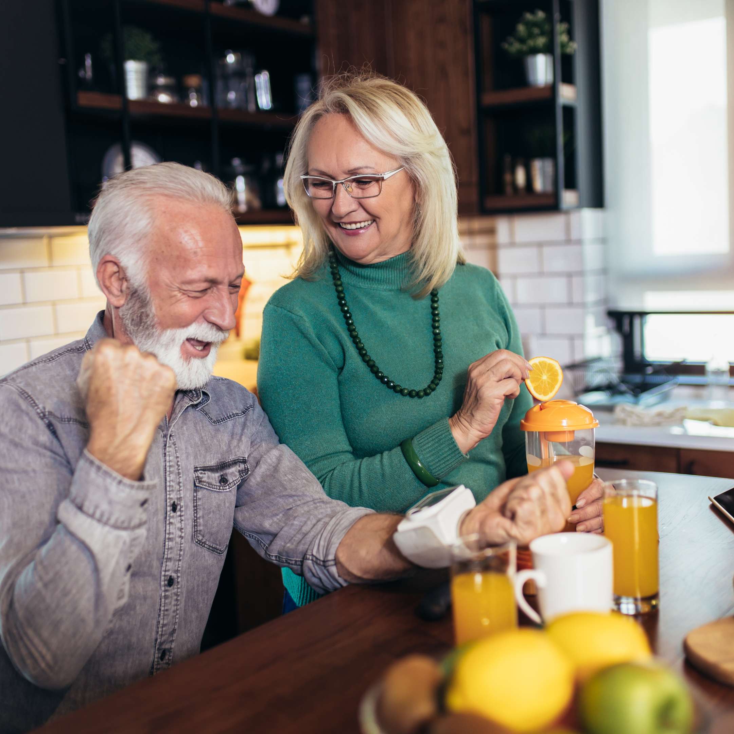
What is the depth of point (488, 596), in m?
0.904
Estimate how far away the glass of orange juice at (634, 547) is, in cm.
107.3
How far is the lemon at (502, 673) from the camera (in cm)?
64.1
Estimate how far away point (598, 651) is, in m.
0.706
